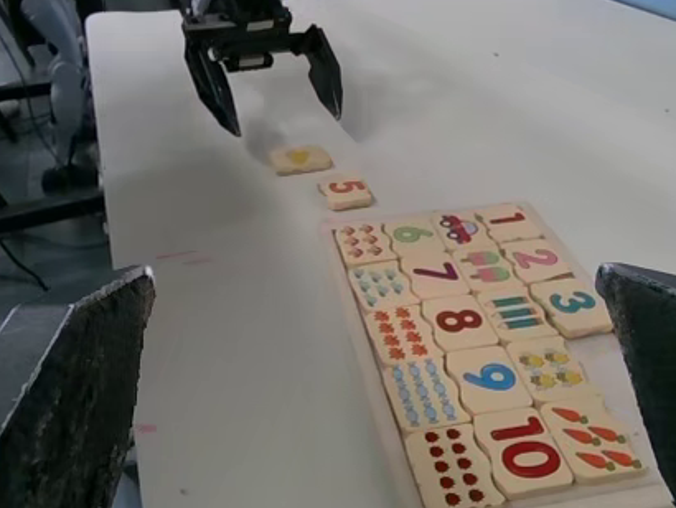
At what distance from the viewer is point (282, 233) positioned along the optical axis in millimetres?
373

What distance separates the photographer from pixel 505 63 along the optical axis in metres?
0.591

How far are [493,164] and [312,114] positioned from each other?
152 millimetres

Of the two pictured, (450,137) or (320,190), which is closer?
(320,190)

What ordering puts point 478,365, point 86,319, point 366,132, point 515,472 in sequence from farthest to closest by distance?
point 366,132
point 478,365
point 515,472
point 86,319

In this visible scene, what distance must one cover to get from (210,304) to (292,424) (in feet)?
0.294

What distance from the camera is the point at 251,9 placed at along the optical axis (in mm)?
435

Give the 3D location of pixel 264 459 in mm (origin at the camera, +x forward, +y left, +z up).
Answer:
(247, 28, -79)

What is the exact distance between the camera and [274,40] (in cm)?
45.6

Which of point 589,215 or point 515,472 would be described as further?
point 589,215

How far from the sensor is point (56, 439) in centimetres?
6.6

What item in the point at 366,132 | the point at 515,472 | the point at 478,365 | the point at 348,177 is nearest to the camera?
the point at 515,472

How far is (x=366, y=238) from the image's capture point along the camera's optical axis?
35.8 cm

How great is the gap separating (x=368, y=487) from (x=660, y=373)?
0.168 metres

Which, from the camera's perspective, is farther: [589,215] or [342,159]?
[342,159]

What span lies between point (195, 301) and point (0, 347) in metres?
0.261

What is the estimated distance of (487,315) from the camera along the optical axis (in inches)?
11.98

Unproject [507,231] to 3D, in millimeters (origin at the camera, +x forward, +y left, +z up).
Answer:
(359, -93, 12)

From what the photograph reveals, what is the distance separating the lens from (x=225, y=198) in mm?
406

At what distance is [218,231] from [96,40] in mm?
423

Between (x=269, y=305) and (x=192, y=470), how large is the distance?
9.9cm

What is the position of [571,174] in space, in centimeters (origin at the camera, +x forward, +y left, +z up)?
(41.9, -15.1, 5.2)

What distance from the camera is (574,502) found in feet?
0.750
